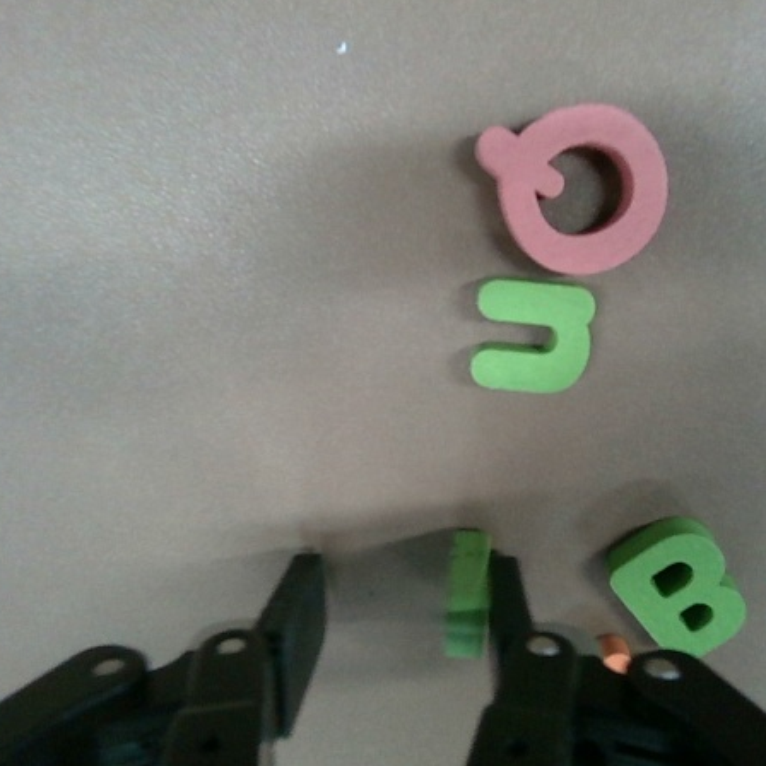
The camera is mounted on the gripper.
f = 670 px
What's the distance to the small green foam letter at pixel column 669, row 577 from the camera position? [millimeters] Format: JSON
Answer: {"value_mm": 156}
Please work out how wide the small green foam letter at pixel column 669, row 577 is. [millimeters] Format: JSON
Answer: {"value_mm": 24}
